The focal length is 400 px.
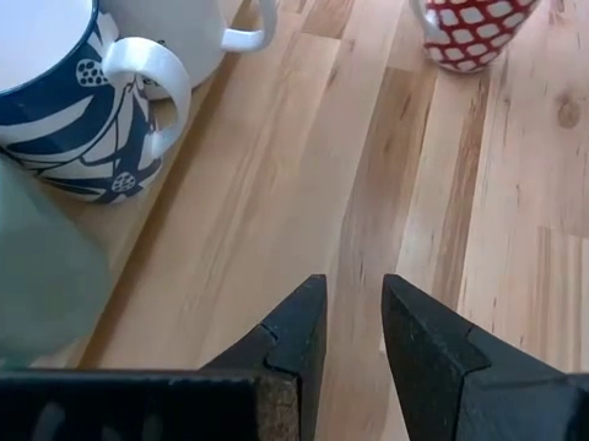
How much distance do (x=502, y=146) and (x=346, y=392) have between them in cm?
21.6

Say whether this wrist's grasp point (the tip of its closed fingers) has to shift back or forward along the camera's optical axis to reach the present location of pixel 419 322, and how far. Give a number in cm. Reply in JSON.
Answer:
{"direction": "back", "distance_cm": 3.4}

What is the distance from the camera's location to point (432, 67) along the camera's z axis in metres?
0.33

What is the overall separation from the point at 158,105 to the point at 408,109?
0.19 metres

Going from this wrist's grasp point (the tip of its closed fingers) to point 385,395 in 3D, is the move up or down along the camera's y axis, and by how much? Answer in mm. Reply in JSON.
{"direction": "down", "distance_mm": 86}

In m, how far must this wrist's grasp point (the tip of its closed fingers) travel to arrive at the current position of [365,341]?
0.15

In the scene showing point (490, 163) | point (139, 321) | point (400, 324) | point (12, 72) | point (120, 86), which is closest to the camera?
point (400, 324)

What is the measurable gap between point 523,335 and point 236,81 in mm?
289

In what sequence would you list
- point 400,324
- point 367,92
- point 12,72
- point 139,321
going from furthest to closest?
1. point 367,92
2. point 139,321
3. point 12,72
4. point 400,324

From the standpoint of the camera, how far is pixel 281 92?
33.2 centimetres

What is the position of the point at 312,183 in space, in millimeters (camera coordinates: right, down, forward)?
(14, -28, 296)

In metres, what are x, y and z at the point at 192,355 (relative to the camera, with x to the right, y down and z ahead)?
(-0.064, 0.086, 0.254)

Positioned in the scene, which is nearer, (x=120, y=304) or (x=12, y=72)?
(x=12, y=72)

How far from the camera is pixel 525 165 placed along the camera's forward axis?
29.0cm

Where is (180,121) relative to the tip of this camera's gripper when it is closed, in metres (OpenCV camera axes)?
(-0.075, -0.070, 0.096)

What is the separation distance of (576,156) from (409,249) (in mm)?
155

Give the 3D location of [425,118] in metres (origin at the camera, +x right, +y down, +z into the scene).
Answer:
(0.105, -0.082, 0.313)

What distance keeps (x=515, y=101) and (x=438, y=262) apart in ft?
0.52

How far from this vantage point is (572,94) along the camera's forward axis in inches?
12.28

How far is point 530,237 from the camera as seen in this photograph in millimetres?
268

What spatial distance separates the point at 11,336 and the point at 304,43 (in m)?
0.30

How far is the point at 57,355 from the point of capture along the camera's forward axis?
0.706 ft

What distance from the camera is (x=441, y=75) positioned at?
0.33 metres

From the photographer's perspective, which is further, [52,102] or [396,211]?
[396,211]

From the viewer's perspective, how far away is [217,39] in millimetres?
263

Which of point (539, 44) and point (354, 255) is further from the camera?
point (539, 44)

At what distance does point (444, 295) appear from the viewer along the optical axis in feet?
0.84
